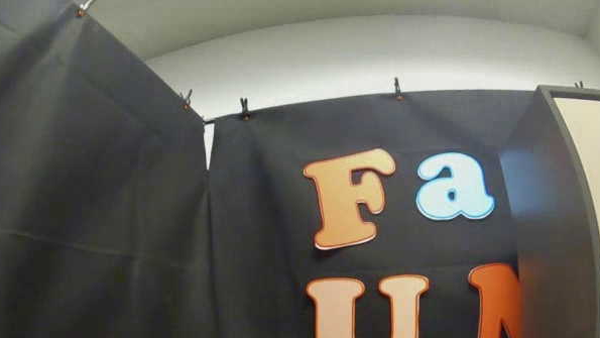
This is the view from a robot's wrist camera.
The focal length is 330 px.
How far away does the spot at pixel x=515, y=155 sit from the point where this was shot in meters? 0.62
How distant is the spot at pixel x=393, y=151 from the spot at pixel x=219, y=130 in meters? 0.64
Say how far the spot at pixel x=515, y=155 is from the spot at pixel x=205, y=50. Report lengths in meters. 2.28
